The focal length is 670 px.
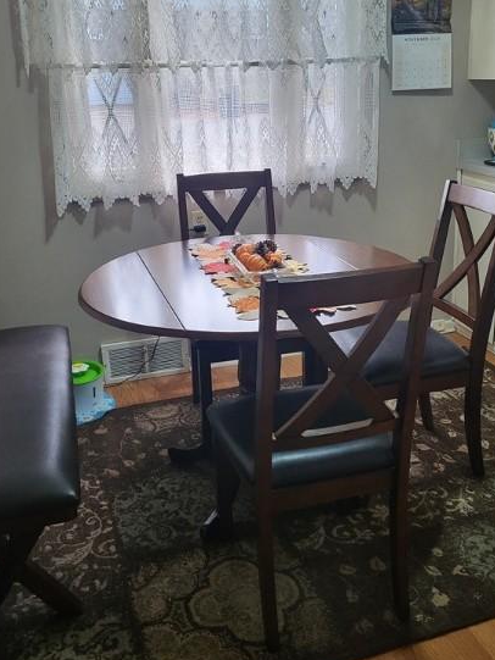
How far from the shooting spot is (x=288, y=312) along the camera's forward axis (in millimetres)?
1407

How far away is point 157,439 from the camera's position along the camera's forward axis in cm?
268

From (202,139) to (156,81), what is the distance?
0.31 m

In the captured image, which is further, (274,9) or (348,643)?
(274,9)

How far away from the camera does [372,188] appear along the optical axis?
3.28 m

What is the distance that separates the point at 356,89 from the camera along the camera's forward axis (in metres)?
3.06

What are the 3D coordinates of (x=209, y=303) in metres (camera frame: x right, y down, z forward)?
(-0.11, -0.08, 1.92)

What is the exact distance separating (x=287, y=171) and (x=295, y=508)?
1.86 meters

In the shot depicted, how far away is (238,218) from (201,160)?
34cm

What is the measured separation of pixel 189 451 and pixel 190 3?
1811 mm

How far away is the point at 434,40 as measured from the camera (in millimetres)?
3129

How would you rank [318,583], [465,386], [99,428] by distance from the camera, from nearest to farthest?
[318,583]
[465,386]
[99,428]

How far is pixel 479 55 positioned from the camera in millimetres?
3149

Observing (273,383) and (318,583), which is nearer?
(273,383)

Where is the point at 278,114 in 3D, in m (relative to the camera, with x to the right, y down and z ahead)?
(0.14, -0.97, 2.99)

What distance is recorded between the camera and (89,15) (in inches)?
104

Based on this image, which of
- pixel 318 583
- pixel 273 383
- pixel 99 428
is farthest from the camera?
pixel 99 428

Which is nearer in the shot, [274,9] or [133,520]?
[133,520]

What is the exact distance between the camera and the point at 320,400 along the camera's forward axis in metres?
1.54

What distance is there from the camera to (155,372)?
3.23 metres

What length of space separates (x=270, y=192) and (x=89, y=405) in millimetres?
1184

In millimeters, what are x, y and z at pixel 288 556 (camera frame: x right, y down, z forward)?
(121, 662, 1994)

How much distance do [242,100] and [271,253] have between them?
105cm
